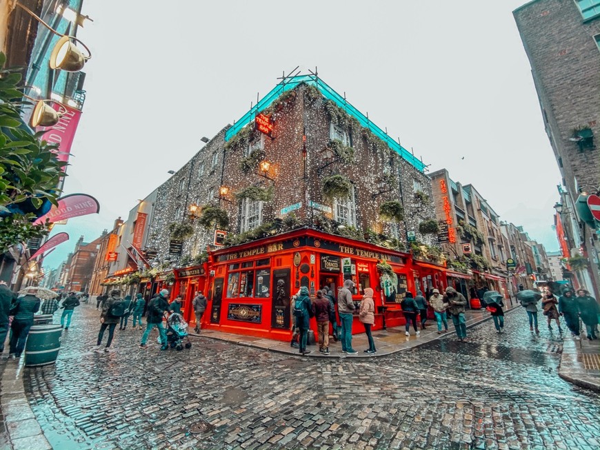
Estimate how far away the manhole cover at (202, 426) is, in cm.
336.7
